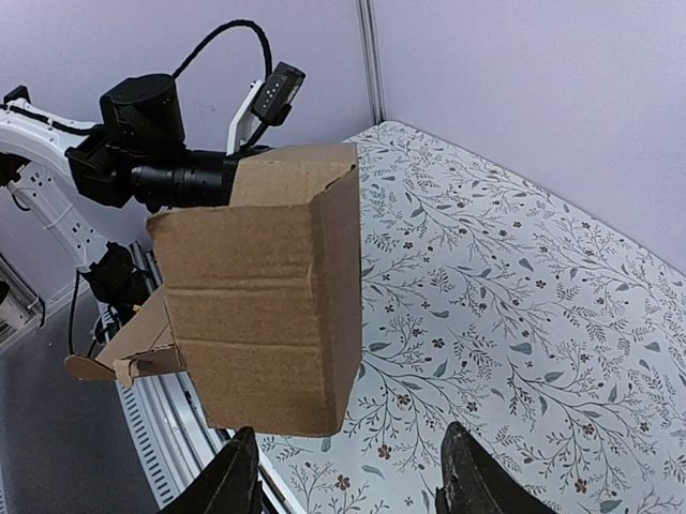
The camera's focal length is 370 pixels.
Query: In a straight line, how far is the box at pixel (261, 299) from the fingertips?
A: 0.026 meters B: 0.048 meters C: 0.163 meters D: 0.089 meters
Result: B
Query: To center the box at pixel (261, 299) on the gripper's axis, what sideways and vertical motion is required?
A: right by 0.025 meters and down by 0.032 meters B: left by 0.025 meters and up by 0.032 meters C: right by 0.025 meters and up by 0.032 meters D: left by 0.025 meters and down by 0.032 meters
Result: B
